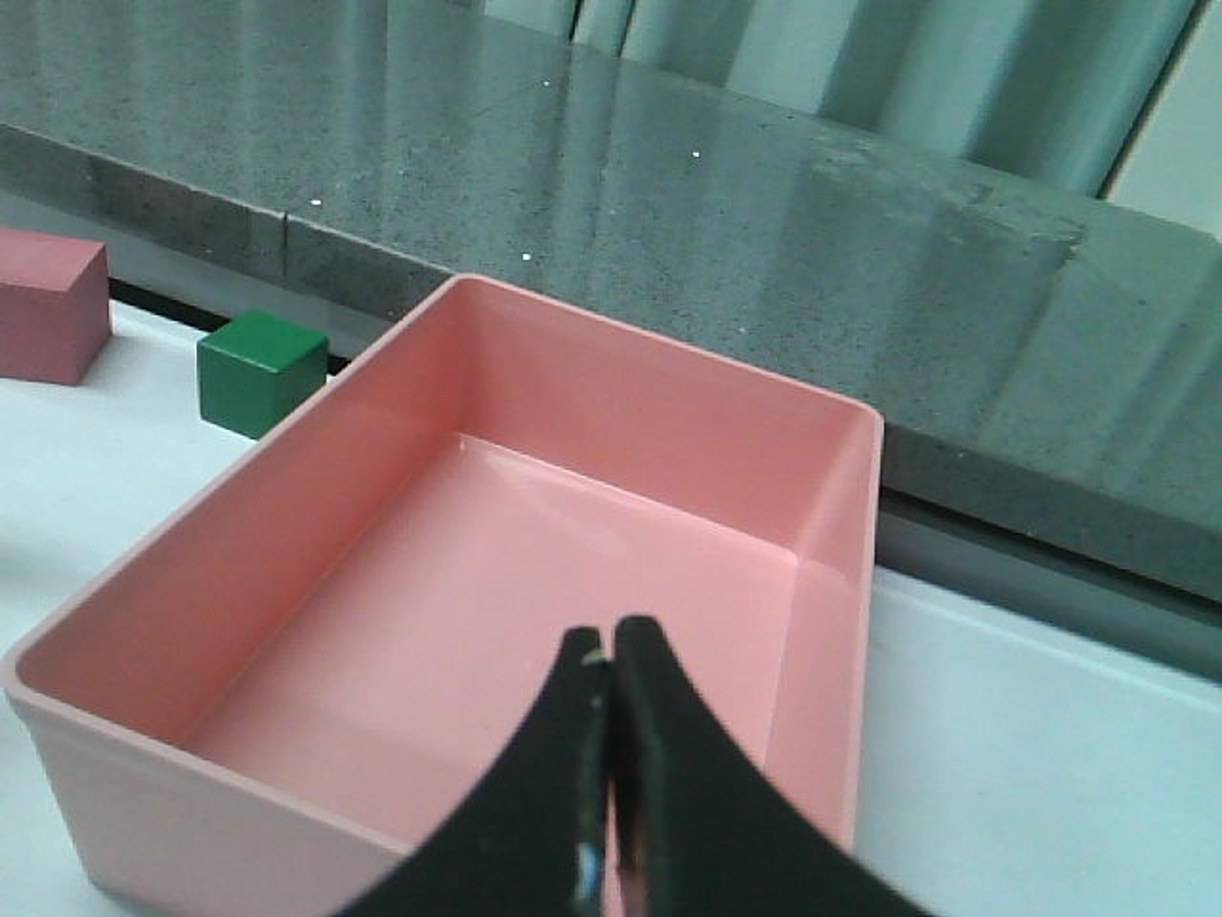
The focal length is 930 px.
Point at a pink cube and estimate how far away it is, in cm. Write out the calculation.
Location: (52, 276)
Endpoints: (55, 237), (55, 381)
Apparent size = 381 - 237 = 144 px
Actual size ~ 8.0 cm
Distance from the camera = focal length * actual size / apparent size = 930 * 8.0 / 144 = 51.7 cm
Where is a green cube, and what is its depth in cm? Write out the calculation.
Location: (260, 363)
Endpoints: (235, 431), (277, 318)
Apparent size = sqrt((277 - 235)**2 + (431 - 318)**2) = 121 px
Actual size ~ 6.6 cm
Distance from the camera = focal length * actual size / apparent size = 930 * 6.6 / 121 = 50.7 cm
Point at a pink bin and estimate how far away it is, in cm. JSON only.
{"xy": [264, 705], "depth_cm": 36.8}
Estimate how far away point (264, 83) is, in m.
0.711
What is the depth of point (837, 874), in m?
0.065
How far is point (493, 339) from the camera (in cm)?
50.5
